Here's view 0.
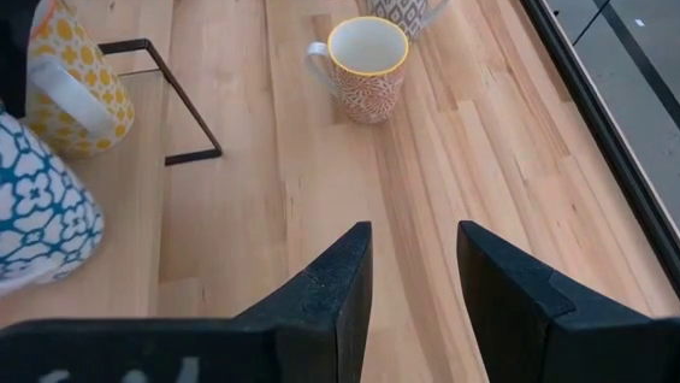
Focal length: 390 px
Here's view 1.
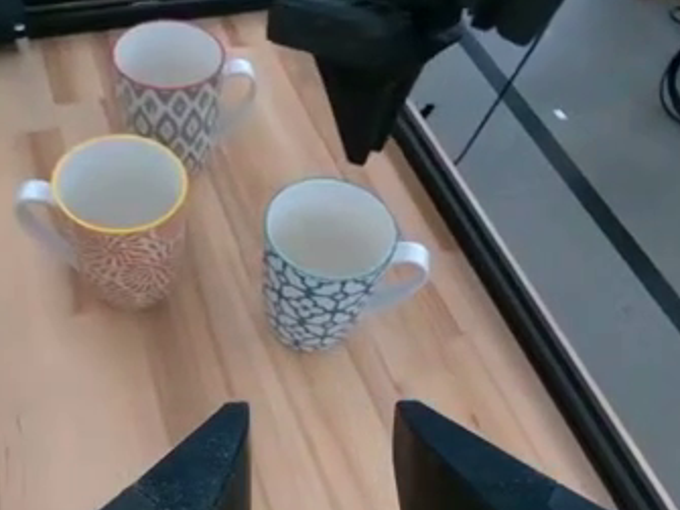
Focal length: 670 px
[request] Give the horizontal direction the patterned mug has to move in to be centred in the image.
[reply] right
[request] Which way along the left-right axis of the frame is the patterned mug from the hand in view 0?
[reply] left
